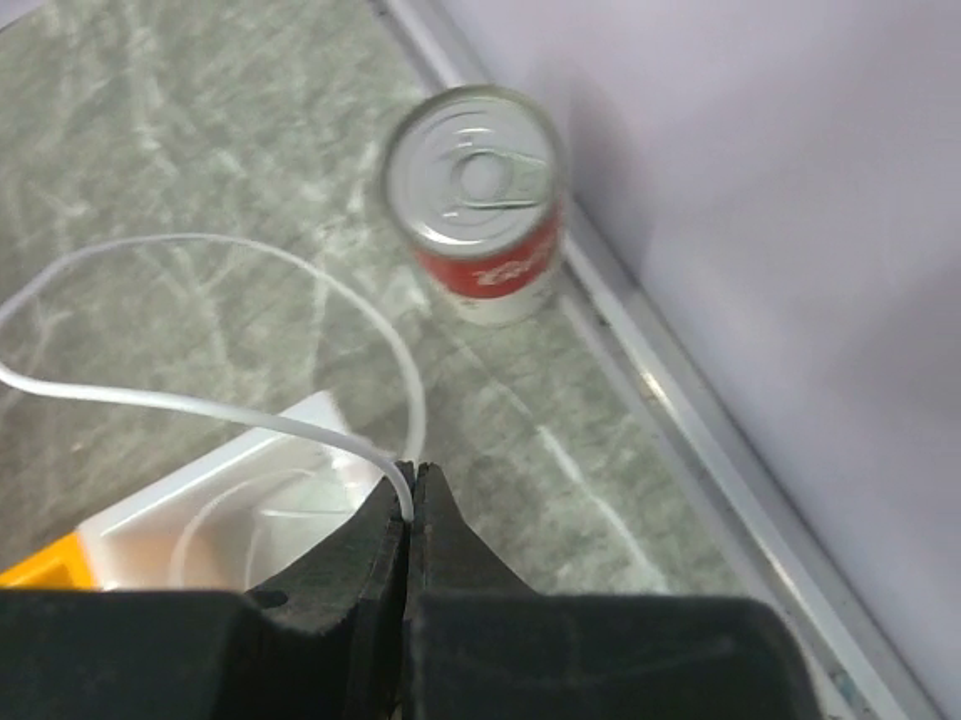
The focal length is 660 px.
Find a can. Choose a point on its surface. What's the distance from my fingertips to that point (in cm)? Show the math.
Where the fingertips would meet: at (414, 480), depth ≈ 14.9 cm
Can: at (471, 168), depth ≈ 24.0 cm
Forward = object depth − fingertip depth = 24.0 − 14.9 = 9.1 cm
Right of the fingertips ≈ 1.7 cm
Down from the fingertips ≈ -10.3 cm
Straight-line distance = √(forward² + right² + down²) = √(9.1² + 1.7² + (-10.3)²) = 13.8 cm
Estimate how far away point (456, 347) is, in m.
0.332
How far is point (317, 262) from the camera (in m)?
0.353
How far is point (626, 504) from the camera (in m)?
0.306
